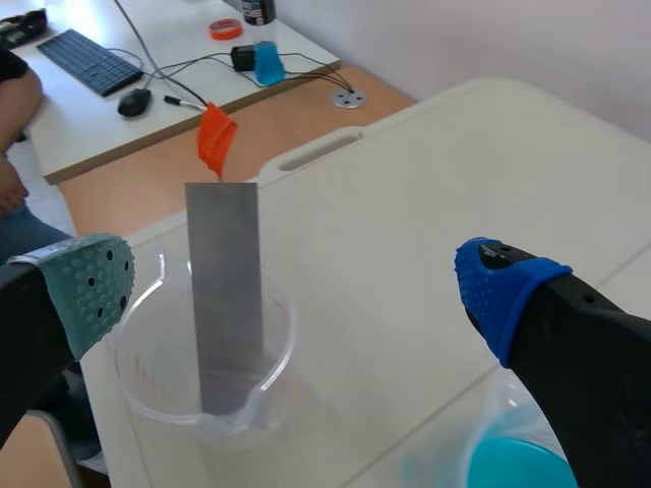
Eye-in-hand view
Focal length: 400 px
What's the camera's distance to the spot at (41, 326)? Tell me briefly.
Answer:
It's 8.0 cm away.
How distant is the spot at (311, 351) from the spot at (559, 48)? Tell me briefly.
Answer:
About 55.5 cm.
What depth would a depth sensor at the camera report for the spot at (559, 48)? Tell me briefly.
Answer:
55.3 cm, roughly.
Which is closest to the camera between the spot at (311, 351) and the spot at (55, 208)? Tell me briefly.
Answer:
The spot at (311, 351) is nearer the lens.
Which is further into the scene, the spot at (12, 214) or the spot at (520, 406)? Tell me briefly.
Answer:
It's the spot at (12, 214).
